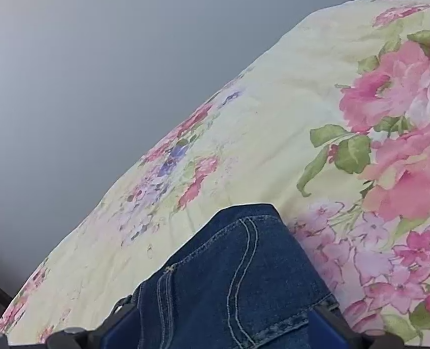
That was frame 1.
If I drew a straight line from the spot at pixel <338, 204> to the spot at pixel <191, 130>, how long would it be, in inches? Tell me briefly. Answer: Roughly 25.6 in in a straight line.
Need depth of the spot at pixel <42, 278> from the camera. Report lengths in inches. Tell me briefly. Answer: Roughly 41.2 in from the viewpoint.
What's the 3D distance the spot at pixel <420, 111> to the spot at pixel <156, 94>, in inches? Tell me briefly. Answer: 73.4 in or so.
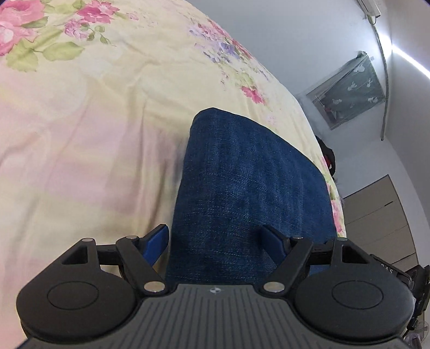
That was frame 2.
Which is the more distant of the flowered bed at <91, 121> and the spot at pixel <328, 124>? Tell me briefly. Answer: The spot at pixel <328, 124> is farther.
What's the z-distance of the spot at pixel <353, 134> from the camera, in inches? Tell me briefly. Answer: The spot at pixel <353, 134> sits about 106.1 in away.
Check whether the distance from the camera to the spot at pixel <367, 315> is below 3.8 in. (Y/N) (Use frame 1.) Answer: N.
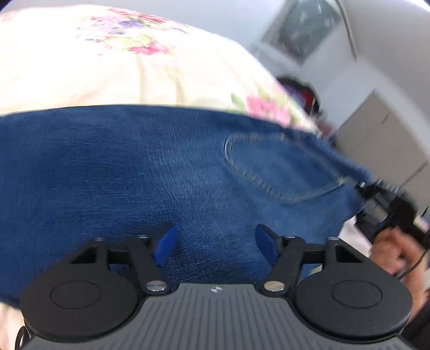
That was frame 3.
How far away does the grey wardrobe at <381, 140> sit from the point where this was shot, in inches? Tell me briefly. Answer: About 79.7 in from the camera.
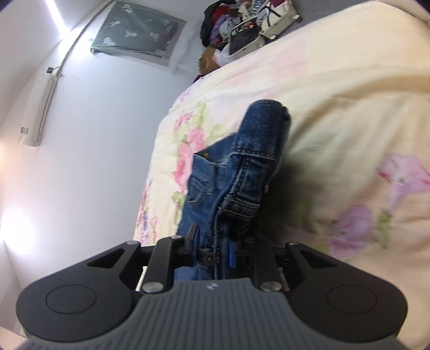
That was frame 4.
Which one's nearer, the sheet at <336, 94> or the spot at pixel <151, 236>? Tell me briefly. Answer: The sheet at <336, 94> is nearer the lens.
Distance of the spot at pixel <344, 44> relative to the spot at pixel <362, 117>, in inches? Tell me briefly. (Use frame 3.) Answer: I get 47.4 in.
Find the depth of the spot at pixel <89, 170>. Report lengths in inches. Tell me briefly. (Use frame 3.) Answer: The spot at pixel <89, 170> sits about 6.7 in away.
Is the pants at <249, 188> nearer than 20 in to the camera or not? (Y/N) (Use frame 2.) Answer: Y.
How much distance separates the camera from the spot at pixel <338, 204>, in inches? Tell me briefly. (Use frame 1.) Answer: Looks like 11.9 in.
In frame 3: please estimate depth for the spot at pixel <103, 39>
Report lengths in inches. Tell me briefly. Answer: 13.6 in or so.
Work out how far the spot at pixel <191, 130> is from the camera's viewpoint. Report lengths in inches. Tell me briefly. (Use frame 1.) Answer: The camera is 36.1 in from the spot at pixel <191, 130>.
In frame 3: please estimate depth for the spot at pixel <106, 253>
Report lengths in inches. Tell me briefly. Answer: It's about 3.0 in away.
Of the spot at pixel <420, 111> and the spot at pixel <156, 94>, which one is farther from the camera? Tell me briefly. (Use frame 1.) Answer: the spot at pixel <156, 94>
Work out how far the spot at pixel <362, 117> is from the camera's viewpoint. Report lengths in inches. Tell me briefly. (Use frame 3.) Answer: Around 90.2 in.
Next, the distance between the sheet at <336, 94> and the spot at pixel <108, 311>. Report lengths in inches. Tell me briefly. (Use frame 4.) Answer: I'd say 9.1 in.
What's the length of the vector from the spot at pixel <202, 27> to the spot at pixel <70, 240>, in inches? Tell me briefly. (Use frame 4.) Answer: About 123.5 in.
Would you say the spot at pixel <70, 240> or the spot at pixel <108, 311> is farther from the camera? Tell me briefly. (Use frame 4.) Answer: The spot at pixel <70, 240> is farther.
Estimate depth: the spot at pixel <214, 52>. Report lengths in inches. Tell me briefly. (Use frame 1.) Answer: I'd estimate 79.4 in.
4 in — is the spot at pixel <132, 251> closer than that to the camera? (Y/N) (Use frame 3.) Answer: Y.
